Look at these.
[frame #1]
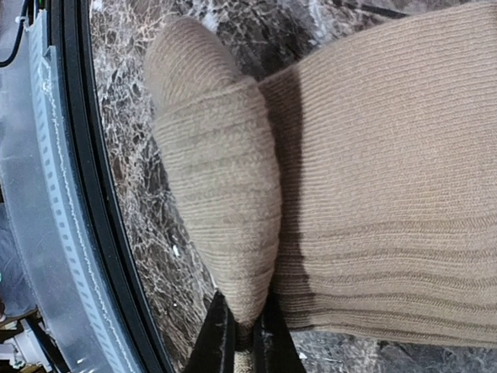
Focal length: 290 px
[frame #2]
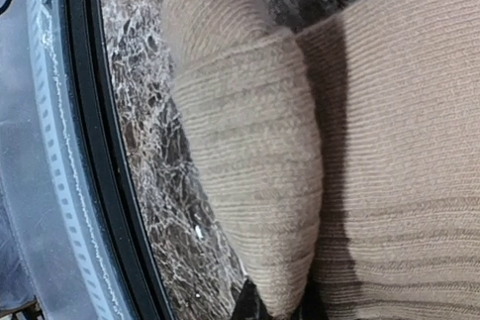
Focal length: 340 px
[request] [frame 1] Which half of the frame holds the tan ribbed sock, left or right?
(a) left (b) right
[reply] (b)
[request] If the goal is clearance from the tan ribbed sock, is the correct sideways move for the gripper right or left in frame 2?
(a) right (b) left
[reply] (b)
